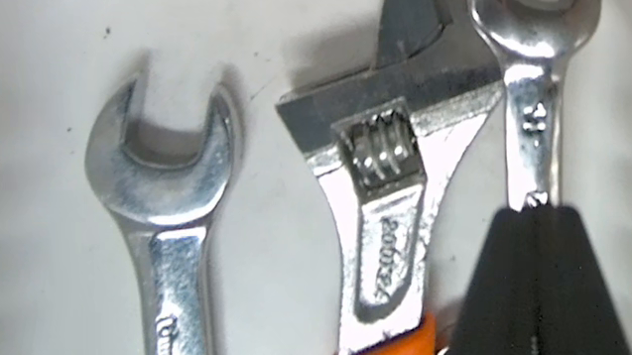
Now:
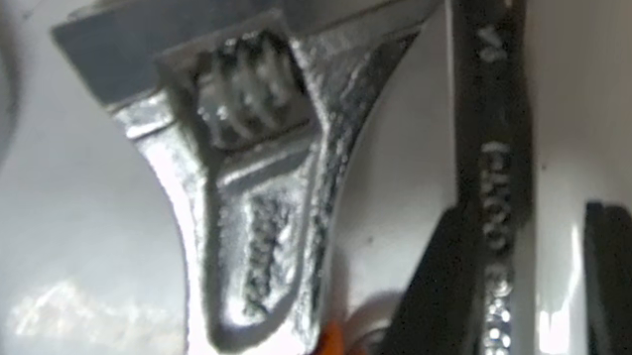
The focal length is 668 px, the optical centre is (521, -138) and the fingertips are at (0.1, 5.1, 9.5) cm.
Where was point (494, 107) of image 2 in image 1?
[533, 166]
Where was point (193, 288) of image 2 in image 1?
[346, 277]
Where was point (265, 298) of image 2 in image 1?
[388, 287]
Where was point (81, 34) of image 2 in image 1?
[291, 109]
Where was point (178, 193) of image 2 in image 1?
[340, 212]
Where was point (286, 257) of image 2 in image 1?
[401, 260]
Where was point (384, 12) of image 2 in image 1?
[467, 102]
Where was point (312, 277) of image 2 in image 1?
[417, 276]
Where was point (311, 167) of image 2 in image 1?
[419, 201]
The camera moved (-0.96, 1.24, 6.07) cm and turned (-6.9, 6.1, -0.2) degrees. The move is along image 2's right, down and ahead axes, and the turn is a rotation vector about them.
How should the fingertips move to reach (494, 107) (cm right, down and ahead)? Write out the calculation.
Same point in image 1: (533, 166)
Lens distortion: small, but non-square pixels can throw off triangulation
Depth ≈ 10.0 cm
Right of the camera ≈ -0.4 cm
Down from the camera ≈ 3.4 cm
From the fingertips = (right, down, depth) - fingertips = (-0.4, 3.4, 10.0) - (0.1, 5.1, 9.5) = (-0.5, -1.7, 0.5) cm
Between the fingers? maybe
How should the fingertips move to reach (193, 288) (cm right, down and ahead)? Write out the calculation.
Same point in image 1: (346, 277)
Lens distortion: small, but non-square pixels can throw off triangulation
Depth ≈ 9.6 cm
Right of the camera ≈ -4.7 cm
Down from the camera ≈ 5.7 cm
From the fingertips = (right, down, depth) - fingertips = (-4.7, 5.7, 9.6) - (0.1, 5.1, 9.5) = (-4.8, 0.6, 0.1) cm
Between the fingers? maybe
